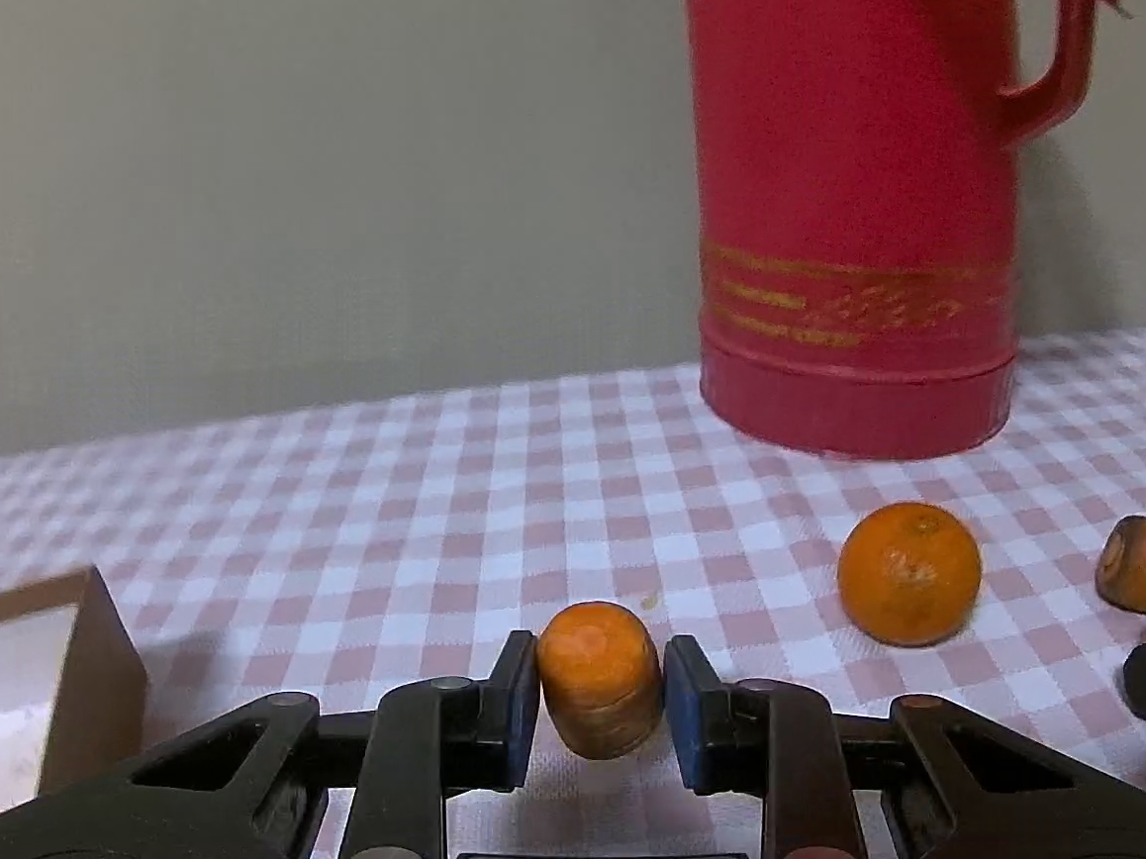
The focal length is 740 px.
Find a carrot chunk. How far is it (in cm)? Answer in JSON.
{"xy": [602, 691], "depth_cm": 13.7}
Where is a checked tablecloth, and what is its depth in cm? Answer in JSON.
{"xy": [407, 503], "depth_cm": 29.2}
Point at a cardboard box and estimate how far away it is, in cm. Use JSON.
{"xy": [90, 671], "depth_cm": 16.0}
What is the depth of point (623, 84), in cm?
35.6
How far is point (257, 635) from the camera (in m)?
0.23
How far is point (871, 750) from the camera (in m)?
0.09
